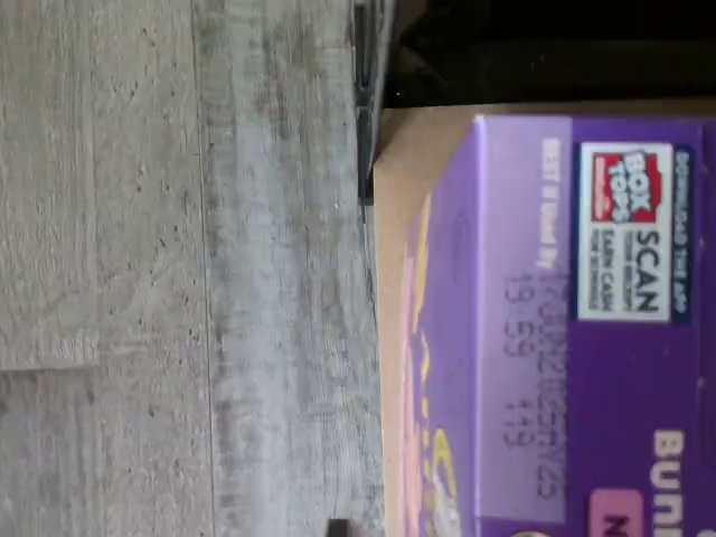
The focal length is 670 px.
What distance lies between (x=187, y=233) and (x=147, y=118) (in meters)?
0.07

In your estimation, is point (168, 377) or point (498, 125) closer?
point (498, 125)

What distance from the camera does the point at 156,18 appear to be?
1.206ft

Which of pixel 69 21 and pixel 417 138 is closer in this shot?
pixel 417 138

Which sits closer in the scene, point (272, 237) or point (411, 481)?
point (411, 481)

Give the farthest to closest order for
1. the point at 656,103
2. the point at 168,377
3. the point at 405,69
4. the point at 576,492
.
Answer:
the point at 168,377
the point at 656,103
the point at 405,69
the point at 576,492

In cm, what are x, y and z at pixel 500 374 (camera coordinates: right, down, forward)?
(1.9, 1.3, 9.5)

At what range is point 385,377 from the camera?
293 mm

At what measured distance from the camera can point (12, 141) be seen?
0.36 meters

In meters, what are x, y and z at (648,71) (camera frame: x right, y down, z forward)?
(0.102, -0.076, 0.247)

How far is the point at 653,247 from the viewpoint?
94 millimetres

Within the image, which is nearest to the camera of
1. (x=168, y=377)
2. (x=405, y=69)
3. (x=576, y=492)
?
(x=576, y=492)

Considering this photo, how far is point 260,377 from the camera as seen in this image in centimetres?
36.3

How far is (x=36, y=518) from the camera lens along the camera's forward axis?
35.5cm

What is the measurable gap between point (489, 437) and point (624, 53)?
19.3 centimetres

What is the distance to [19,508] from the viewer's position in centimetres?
35.5

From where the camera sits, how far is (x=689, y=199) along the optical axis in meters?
0.09

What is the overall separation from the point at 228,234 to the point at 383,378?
0.419ft

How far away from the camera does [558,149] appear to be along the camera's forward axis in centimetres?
9.5

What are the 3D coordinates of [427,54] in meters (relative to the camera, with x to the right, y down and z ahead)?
(0.021, -0.080, 0.239)

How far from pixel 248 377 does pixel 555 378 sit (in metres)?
0.29

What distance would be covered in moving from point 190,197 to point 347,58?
11.5cm

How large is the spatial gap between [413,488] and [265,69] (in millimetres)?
261
